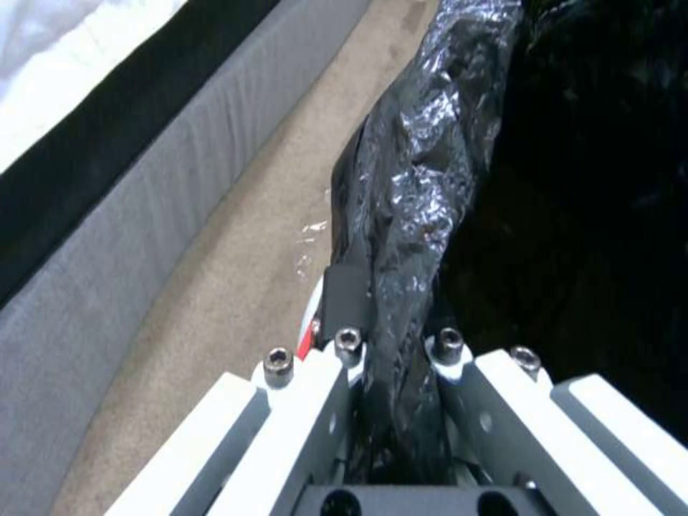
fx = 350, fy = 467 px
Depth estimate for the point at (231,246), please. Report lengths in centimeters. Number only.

56.6

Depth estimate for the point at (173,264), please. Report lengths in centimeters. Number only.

47.5

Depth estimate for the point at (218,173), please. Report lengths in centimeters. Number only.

57.4

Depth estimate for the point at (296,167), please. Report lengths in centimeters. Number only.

63.9

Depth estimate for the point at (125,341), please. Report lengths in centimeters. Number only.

41.5

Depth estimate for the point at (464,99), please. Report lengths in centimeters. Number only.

11.5

